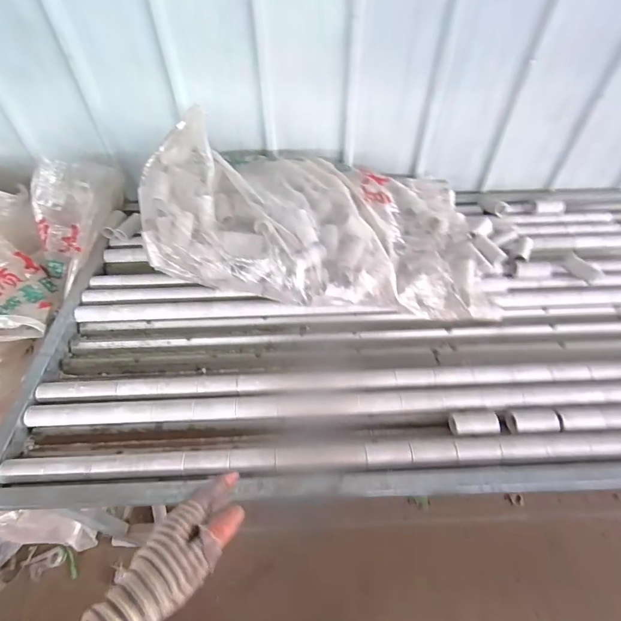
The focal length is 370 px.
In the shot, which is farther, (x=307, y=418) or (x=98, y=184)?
(x=98, y=184)

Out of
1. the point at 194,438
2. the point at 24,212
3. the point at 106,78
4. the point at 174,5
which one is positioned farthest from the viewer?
the point at 24,212

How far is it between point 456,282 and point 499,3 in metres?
0.60

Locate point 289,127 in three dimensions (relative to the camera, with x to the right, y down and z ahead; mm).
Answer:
(-57, -502, 1015)

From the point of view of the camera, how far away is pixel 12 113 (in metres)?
0.94

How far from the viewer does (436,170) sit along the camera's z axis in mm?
1108

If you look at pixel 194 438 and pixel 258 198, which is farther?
pixel 258 198

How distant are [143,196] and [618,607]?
69.00 inches

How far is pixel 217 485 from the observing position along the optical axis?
15.50 inches

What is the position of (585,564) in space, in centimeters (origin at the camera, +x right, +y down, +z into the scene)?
(85.7, 79.0, 114.9)

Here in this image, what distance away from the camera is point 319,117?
993 millimetres

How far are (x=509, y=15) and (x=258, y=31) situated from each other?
55.8 centimetres

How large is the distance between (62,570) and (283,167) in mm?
1340

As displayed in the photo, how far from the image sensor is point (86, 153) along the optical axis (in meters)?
1.01

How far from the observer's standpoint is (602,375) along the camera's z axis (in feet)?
2.48

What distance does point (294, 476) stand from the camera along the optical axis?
2.110 ft

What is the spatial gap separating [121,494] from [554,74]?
4.319ft

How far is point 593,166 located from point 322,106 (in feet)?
2.68

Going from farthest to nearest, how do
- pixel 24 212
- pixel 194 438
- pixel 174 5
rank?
pixel 24 212, pixel 174 5, pixel 194 438

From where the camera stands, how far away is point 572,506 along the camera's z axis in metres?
1.20

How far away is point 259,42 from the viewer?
2.801 feet

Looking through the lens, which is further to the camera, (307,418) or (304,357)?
(304,357)

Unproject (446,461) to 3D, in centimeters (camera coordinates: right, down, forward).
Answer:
(24.3, 27.1, 66.0)
